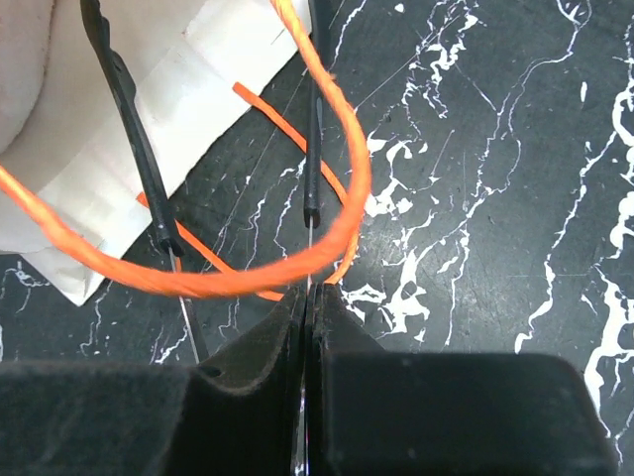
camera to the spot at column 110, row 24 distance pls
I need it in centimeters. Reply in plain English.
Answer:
The spot at column 110, row 24 has a depth from the camera of 23.0 centimetres.
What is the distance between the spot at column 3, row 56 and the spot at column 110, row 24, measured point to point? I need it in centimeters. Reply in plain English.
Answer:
The spot at column 3, row 56 and the spot at column 110, row 24 are 5.4 centimetres apart.
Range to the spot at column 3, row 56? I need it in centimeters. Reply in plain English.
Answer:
From where the picture was taken, the spot at column 3, row 56 is about 20.1 centimetres away.
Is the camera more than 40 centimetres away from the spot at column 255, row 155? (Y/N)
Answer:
N.
